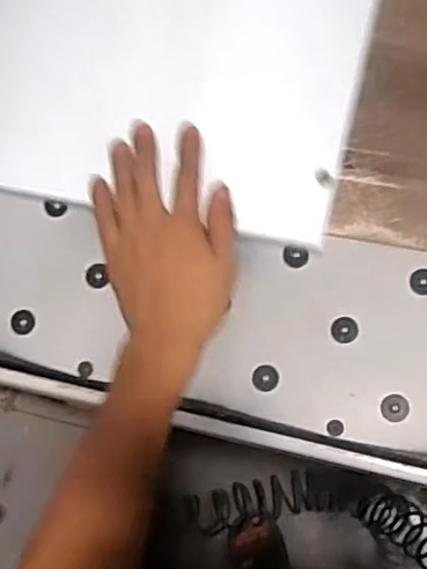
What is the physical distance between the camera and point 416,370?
1.688 feet

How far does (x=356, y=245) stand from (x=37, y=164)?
0.265 metres

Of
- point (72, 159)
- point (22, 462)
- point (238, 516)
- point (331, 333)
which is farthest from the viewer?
point (238, 516)

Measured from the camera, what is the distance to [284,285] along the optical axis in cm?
54.4

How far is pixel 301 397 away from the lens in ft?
1.713

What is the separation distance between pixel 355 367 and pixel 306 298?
0.215ft

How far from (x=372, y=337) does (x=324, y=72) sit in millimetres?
210

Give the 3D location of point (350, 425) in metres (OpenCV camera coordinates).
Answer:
(0.103, 0.106, 0.510)

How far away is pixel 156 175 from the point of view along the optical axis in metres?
0.557

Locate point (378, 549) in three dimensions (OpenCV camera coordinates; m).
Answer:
(0.332, 0.529, 1.312)

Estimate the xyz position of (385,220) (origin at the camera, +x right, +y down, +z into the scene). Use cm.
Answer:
(13.4, -4.8, 54.5)

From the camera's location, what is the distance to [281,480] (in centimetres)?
137.2

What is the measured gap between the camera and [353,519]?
4.406ft

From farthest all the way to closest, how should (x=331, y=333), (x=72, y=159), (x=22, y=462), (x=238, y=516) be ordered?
(x=238, y=516)
(x=22, y=462)
(x=72, y=159)
(x=331, y=333)

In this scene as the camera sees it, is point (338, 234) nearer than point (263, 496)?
Yes

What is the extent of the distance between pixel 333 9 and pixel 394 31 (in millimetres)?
51

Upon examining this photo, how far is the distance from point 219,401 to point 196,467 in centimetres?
94.1

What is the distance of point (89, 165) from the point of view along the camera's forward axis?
0.584 m

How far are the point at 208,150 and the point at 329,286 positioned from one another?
0.457 ft

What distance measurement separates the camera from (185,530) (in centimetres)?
134.8

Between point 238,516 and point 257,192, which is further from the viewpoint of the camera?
point 238,516

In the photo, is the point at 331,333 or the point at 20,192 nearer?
the point at 331,333

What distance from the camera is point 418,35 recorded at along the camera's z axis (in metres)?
0.570
